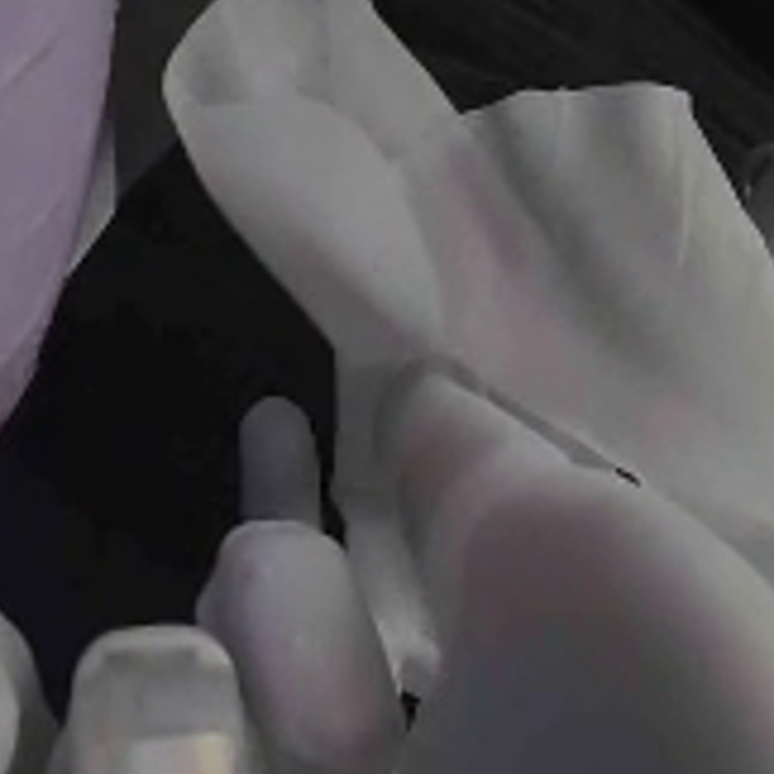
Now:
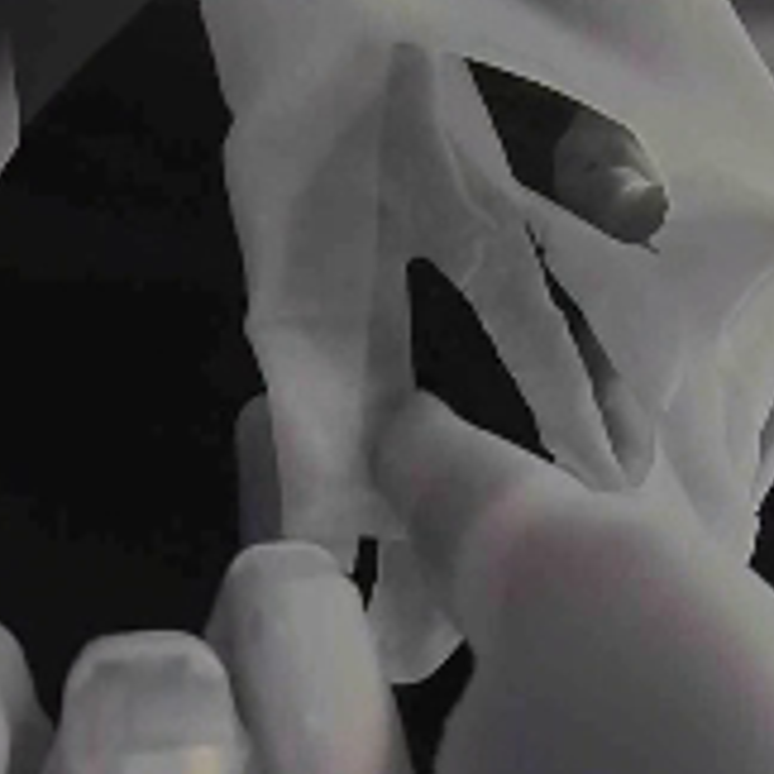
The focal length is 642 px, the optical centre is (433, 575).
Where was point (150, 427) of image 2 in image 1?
[221, 478]
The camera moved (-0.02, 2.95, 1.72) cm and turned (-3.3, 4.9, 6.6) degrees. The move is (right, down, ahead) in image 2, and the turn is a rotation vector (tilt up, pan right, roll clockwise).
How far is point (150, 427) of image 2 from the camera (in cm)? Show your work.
Match in image 1: (221, 478)
Lens distortion: too large to triangulate
Estimated depth ≈ 58.7 cm
